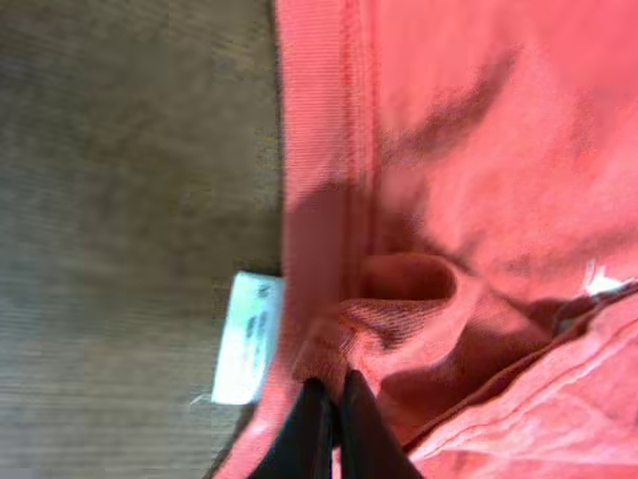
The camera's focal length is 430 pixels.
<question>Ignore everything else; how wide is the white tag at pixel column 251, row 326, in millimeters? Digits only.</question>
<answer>13</answer>
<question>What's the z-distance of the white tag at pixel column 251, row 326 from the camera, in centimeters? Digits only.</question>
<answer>10.7</answer>
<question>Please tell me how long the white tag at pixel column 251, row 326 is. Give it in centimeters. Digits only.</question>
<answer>3.4</answer>
